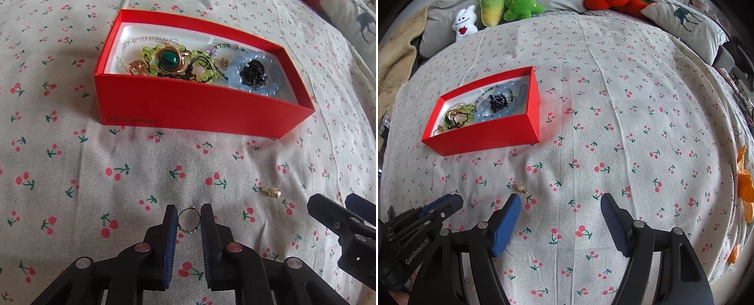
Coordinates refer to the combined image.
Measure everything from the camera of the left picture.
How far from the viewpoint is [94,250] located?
0.353 ft

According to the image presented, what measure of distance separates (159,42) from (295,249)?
8.93 inches

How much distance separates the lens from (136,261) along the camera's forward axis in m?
0.064

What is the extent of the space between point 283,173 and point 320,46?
0.403m

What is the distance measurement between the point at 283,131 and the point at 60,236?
21.8 cm

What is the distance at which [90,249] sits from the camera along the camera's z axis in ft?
0.350

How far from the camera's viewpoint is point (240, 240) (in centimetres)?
13.8

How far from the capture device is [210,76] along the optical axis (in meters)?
0.145

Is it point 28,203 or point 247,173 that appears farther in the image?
point 247,173

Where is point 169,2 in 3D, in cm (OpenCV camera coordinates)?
(-2.8, -21.9, 21.8)

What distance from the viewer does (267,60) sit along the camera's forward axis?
7.06 inches

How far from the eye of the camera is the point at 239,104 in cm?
13.8

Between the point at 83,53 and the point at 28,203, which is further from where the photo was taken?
the point at 83,53

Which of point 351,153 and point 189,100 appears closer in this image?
point 189,100

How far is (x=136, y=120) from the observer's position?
149mm

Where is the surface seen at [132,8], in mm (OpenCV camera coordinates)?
(-76, -197, 200)

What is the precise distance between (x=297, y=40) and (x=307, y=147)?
0.942ft
